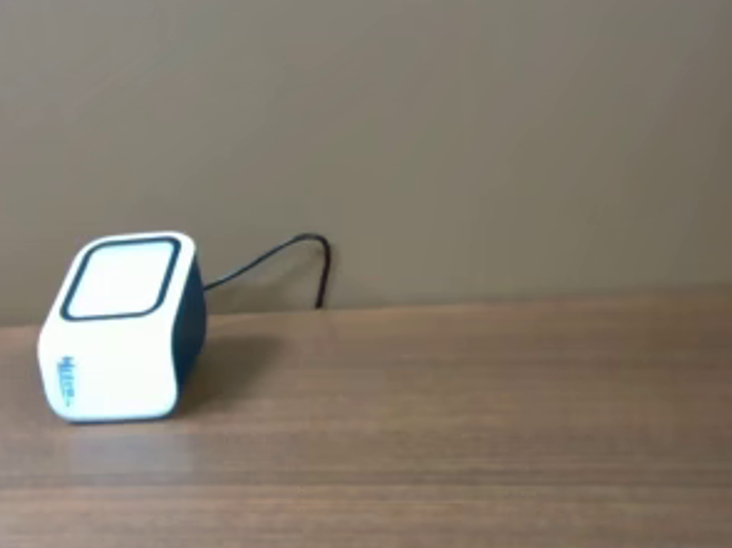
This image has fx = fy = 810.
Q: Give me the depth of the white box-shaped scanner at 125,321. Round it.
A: 50 cm.
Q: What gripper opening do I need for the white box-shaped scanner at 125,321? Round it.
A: 10 cm.
